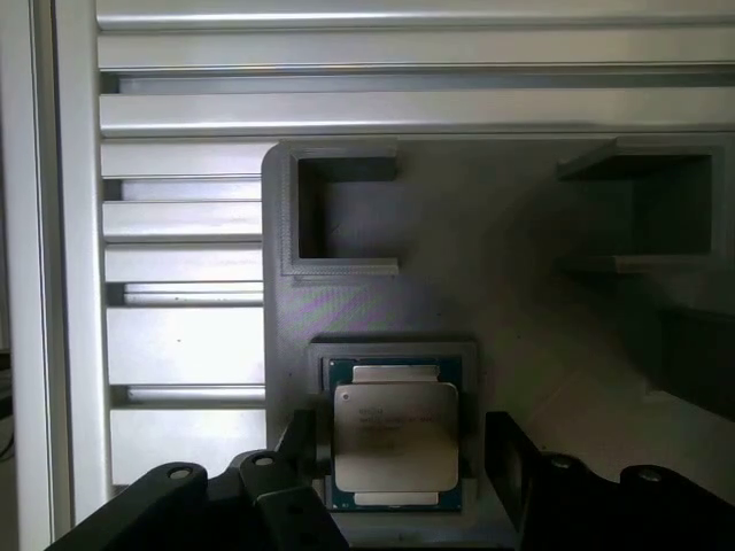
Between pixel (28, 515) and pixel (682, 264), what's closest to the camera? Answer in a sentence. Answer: The nearer one is pixel (682, 264).
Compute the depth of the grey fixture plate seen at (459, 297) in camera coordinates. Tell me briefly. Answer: Around 16.3cm.
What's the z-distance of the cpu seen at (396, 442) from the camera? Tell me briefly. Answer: Looks like 14.9cm.
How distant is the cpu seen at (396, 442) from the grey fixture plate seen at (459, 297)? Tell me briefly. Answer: Looks like 5.5cm.
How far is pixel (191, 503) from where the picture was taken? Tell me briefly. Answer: Estimated at 9.0cm.
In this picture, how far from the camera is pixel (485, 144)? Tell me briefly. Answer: 16.1cm from the camera.
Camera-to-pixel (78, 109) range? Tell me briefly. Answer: About 16.7cm.
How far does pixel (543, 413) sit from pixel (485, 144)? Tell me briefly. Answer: Around 10.0cm.
